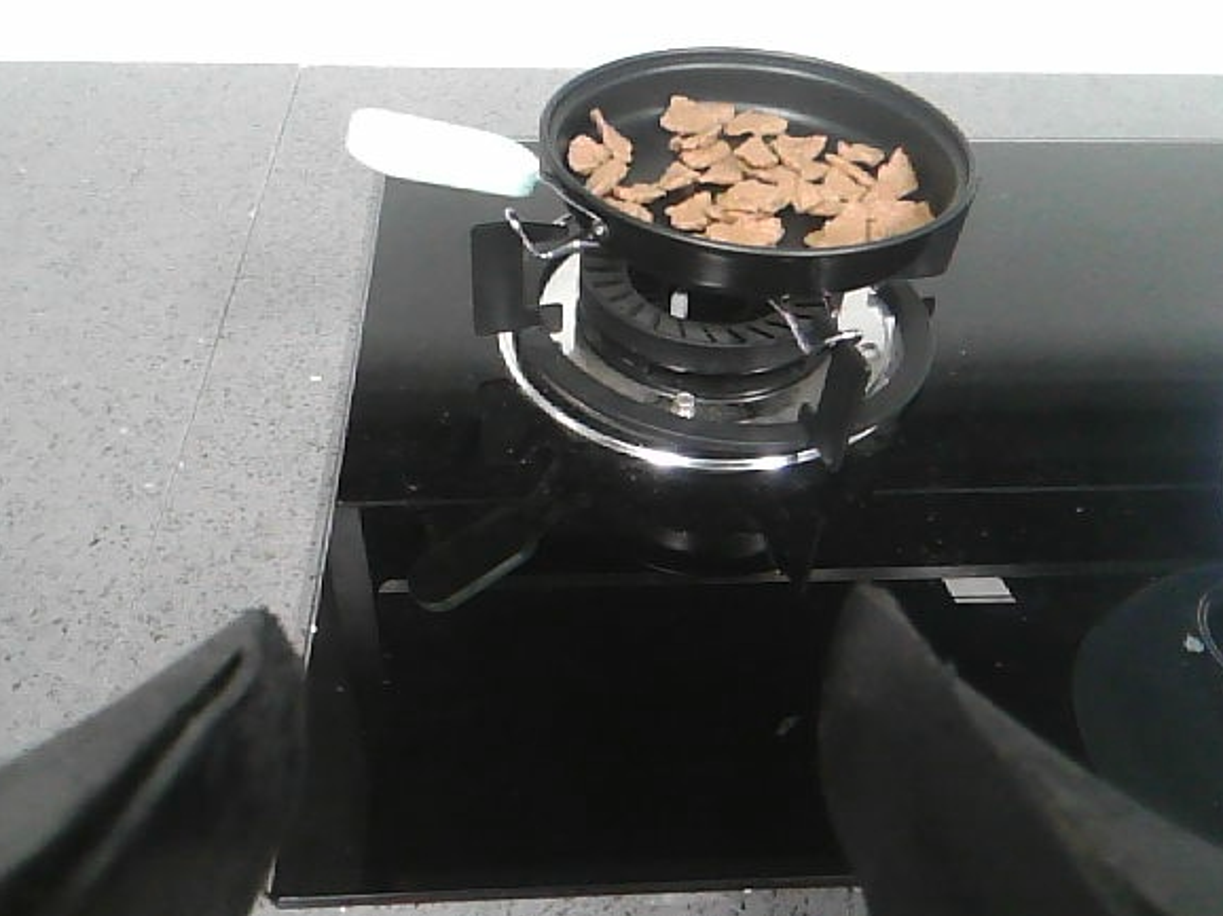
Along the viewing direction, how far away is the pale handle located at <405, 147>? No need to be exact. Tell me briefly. 13 inches from the camera.
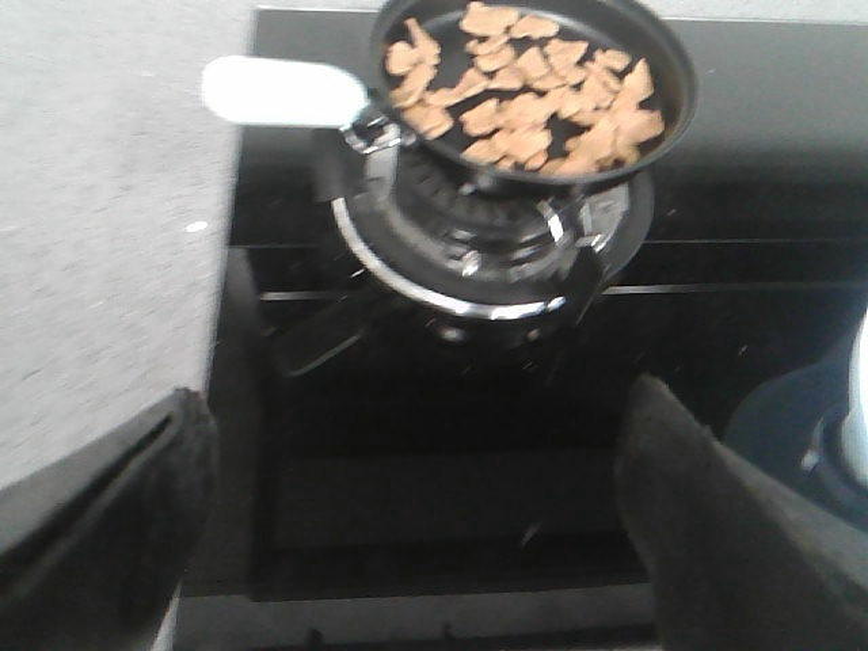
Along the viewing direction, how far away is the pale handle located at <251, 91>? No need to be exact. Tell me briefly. 10 inches from the camera.
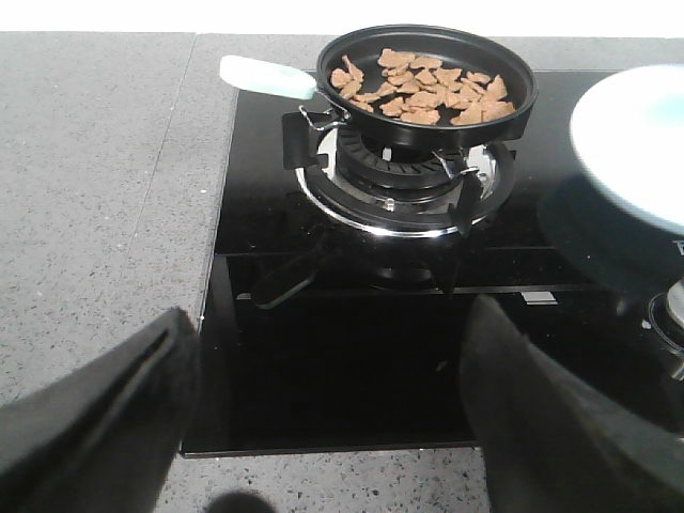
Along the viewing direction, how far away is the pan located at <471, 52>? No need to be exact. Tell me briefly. 18 inches from the camera.
